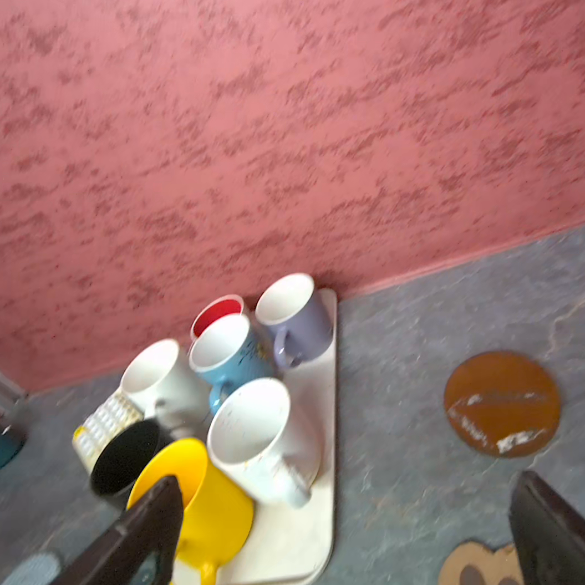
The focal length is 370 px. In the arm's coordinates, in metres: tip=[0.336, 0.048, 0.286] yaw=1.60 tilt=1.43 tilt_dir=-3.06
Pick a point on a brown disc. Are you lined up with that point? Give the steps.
Brown disc: at (501, 403)
Where the gripper would land if lowered straight down: below the image
Error right in the image ≈ 0.073 m
Error up in the image ≈ 0.190 m
Image right, in the arm's axes = (cos(yaw), sin(yaw)) = (cos(1.60), sin(1.60)) = (-0.029, 1.000)
Image up, in the arm's axes = (-sin(yaw), cos(yaw)) = (-1.000, -0.029)
Move = error right × image right + error up × image up = 0.073 × (-0.029, 1.000) + 0.190 × (-1.000, -0.029) = (-0.192, 0.067) m
Goal = tip + move = (0.336, 0.048) + (-0.192, 0.067) = (0.144, 0.115) m
Distance to move = √((-0.192)² + 0.067²) = 0.203 m
Lined up (within 0.02 m)? 0.203 ≥ 0.02, so no
